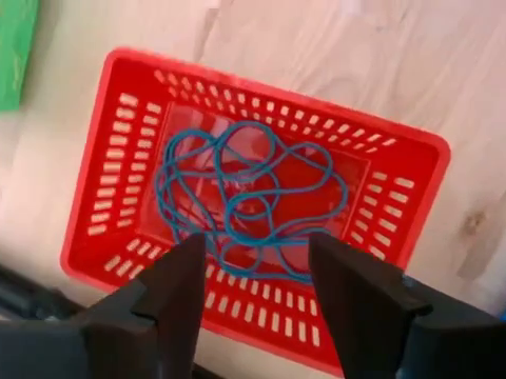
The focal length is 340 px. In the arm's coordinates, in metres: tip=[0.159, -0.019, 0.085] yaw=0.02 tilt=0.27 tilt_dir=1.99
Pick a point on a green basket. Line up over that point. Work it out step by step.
Green basket: at (0, 21)
Spot straight below the gripper: (258, 208)
Gap right in the picture ≈ -0.141 m
Gap up in the picture ≈ 0.105 m
Picture right, in the arm's axes = (cos(yaw), sin(yaw)) = (cos(0.02), sin(0.02)) = (1.000, 0.020)
Picture up, in the arm's axes = (-sin(yaw), cos(yaw)) = (-0.020, 1.000)
Move = gap right × picture right + gap up × picture up = -0.141 × (1.000, 0.020) + 0.105 × (-0.020, 1.000) = (-0.143, 0.102) m
New position = tip + move = (0.159, -0.019) + (-0.143, 0.102) = (0.016, 0.083) m
Distance to move = √((-0.143)² + 0.102²) = 0.176 m
Lined up already (within 0.02 m)? 0.176 ≥ 0.02, so no
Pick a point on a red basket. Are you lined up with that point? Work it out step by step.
Red basket: at (161, 93)
Spot straight below the gripper: (258, 208)
Gap right in the picture ≈ -0.054 m
Gap up in the picture ≈ 0.065 m
Picture right, in the arm's axes = (cos(yaw), sin(yaw)) = (cos(0.02), sin(0.02)) = (1.000, 0.020)
Picture up, in the arm's axes = (-sin(yaw), cos(yaw)) = (-0.020, 1.000)
Move = gap right × picture right + gap up × picture up = -0.054 × (1.000, 0.020) + 0.065 × (-0.020, 1.000) = (-0.055, 0.064) m
New position = tip + move = (0.159, -0.019) + (-0.055, 0.064) = (0.104, 0.045) m
Distance to move = √((-0.055)² + 0.064²) = 0.084 m
Lined up (within 0.02 m)? 0.084 ≥ 0.02, so no
